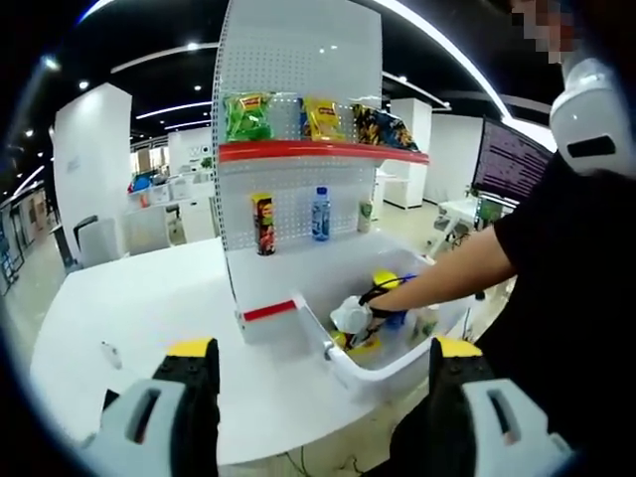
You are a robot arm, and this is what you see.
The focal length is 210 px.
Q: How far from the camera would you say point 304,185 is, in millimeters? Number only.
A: 802
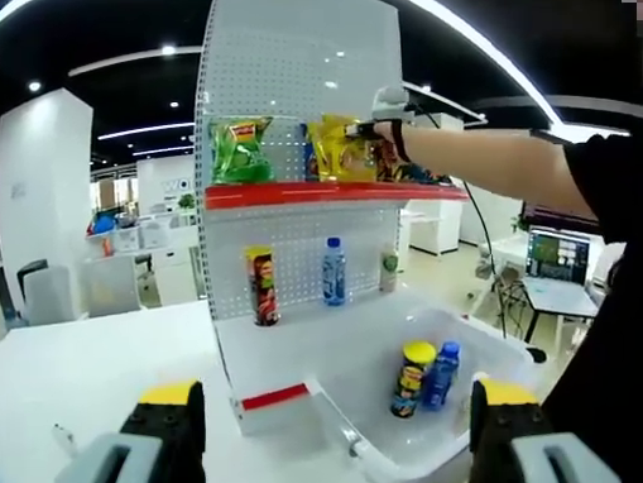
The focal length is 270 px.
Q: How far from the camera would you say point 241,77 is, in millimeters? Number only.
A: 634
